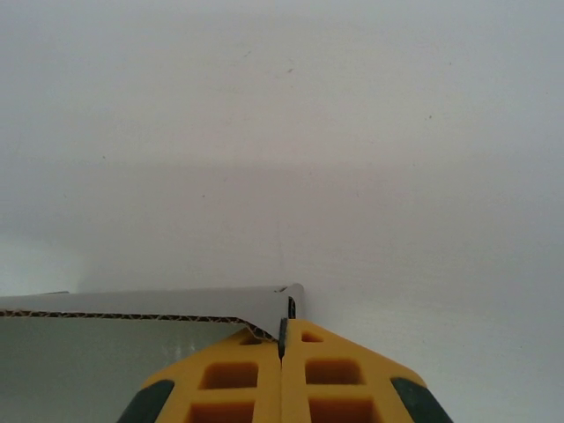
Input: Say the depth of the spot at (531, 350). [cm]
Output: 19.0
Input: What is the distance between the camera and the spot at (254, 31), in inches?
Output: 10.9
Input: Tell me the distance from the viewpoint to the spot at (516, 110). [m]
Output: 0.235
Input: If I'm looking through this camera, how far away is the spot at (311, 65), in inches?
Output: 10.3
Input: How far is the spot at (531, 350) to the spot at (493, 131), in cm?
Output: 13.8
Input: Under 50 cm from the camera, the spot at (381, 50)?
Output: Yes.
